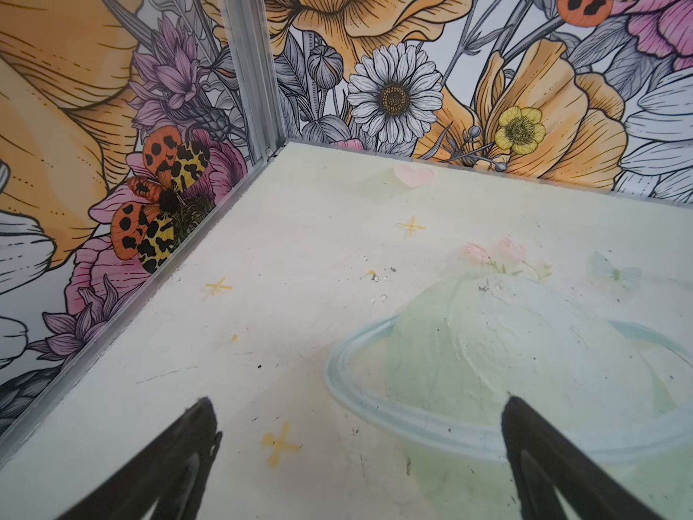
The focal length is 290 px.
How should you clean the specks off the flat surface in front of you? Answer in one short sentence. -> Wipe it gently with a soft cloth so the faded designs on it aren't scraped off.
Report the depth value at the pale worktop seen at (297, 253). -> The camera is separated from the pale worktop seen at (297, 253) by 28.9 cm.
What's the distance to the spot at pixel (111, 490) from the camera position? -> The scene depth at the spot at pixel (111, 490) is 6.5 cm.
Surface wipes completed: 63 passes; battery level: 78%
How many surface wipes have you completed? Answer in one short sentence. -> I have completed 63 passes.
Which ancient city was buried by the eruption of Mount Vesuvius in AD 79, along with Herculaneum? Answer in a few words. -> The Roman city of Pompeii
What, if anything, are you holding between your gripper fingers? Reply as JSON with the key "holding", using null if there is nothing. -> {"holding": null}
Depth reading at the spot at pixel (146, 384)? -> From where the picture was taken, the spot at pixel (146, 384) is about 21.3 cm away.
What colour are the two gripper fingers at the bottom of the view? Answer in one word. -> Black
Camera distance of the spot at pixel (368, 451)? -> The z-distance from the camera to the spot at pixel (368, 451) is 18.0 cm.
